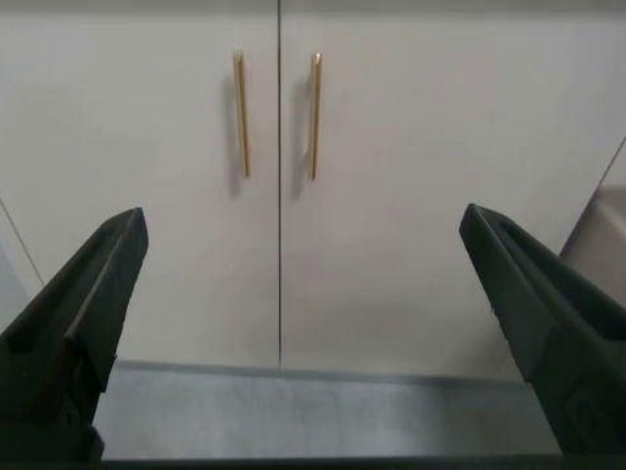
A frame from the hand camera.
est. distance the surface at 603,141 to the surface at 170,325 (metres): 0.698
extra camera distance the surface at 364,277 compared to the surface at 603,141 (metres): 0.146
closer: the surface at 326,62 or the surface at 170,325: surface at 326,62
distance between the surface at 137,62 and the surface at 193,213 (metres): 0.211
